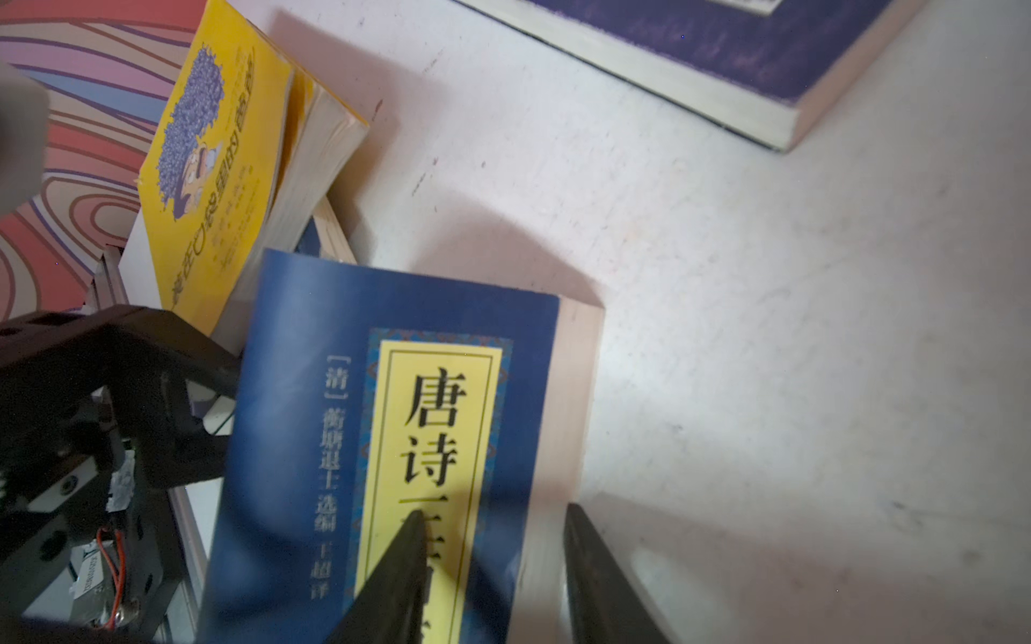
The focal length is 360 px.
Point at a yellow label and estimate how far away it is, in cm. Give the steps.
Location: (435, 381)
Edge pixels: (366, 485), (479, 497)
Apparent size = sqrt((479 - 366)**2 + (497 - 485)**2) = 114 px
Actual size ~ 2.6 cm
Depth = focal length * actual size / apparent size = 360 * 2.6 / 114 = 8.2 cm
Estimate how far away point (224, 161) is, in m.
0.179
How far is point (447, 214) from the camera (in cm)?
14.0
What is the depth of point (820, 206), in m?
0.081
